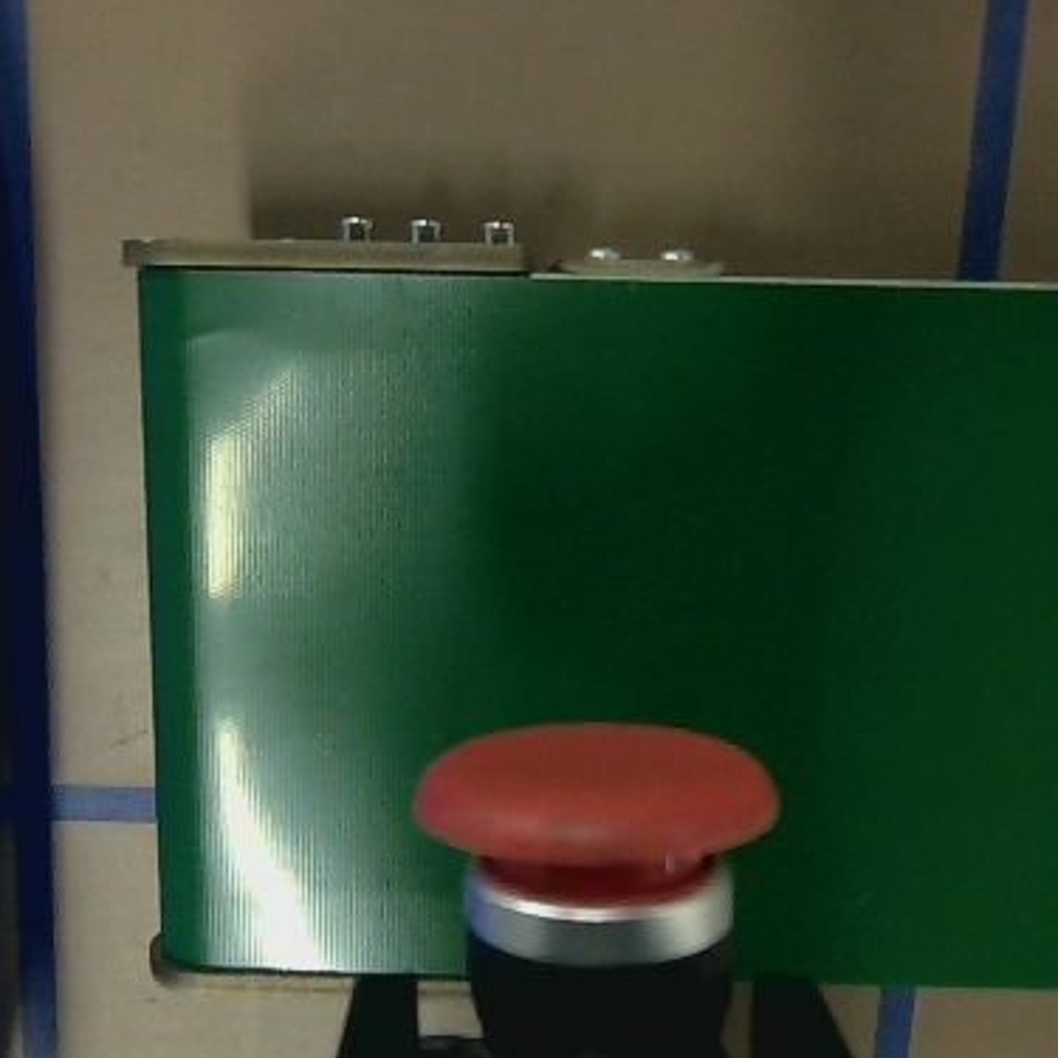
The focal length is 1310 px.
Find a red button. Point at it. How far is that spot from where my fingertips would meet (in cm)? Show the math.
Where the fingertips would meet: pixel (602, 1050), depth ≈ 16.0 cm
Red button: pixel (658, 799), depth ≈ 14.4 cm
Forward = object depth - fingertip depth = 14.4 - 16.0 = -1.6 cm
Right of the fingertips ≈ 0.5 cm
Down from the fingertips ≈ -3.3 cm
Straight-line distance = sqrt(forward^2 + right^2 + down^2) = sqrt((-1.6)^2 + 0.5^2 + (-3.3)^2) = 3.7 cm
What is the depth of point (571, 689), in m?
0.277
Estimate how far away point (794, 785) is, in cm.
28.0
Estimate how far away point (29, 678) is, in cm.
35.0
